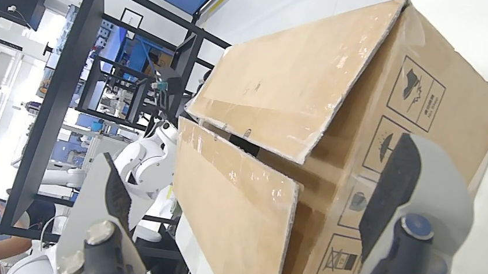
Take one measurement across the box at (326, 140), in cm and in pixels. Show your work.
Actual size ≈ 26.9 cm
Opposite edges: (201, 247), (446, 40)
Apparent size = √((446 − 201)² + (247 − 40)²) = 321 px
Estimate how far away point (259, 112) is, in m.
0.230
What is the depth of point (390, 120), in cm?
17.2
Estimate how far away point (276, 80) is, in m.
0.239
